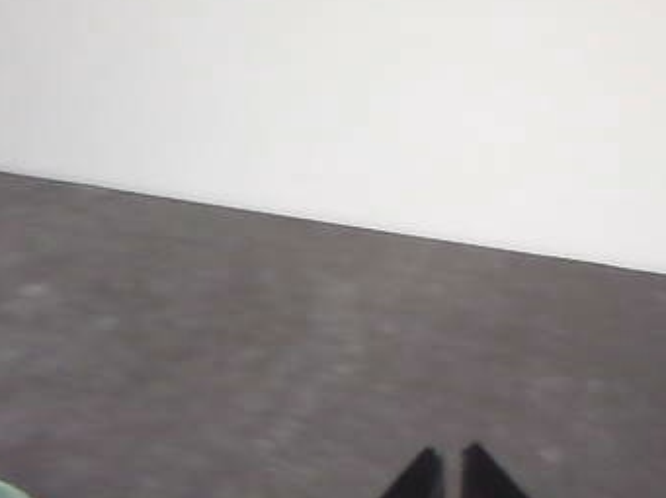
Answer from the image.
Tell me which of the point at x=106, y=329 and the point at x=428, y=159 is more distant from the lens. Answer in JSON.
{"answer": "point at x=428, y=159"}
Can you tell me whether the point at x=262, y=0 or the point at x=84, y=366 is closer to the camera? Answer in JSON.
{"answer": "point at x=84, y=366"}
Give me the depth of the point at x=229, y=407. Answer in cm. A rough figure will do. Answer in JSON.
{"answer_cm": 57}
depth from camera for the point at x=252, y=170
Answer in cm. A rough figure will do. Answer in JSON.
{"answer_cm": 83}
What's the z-distance of the point at x=547, y=465 from the camera? Answer in cm. A rough figure will do. Answer in JSON.
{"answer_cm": 51}
How far do you reckon the point at x=547, y=465 is from the point at x=106, y=329? Answer in cm. A rough figure will do. Answer in JSON.
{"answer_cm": 33}
Give me the direct distance from the point at x=229, y=407 to the point at x=262, y=0. Answer in cm. A rough figure will do. Answer in JSON.
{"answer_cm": 37}
Next, the distance between the point at x=84, y=366 and the point at x=428, y=159. Answer in cm. A rough figure will do. Answer in JSON.
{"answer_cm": 33}
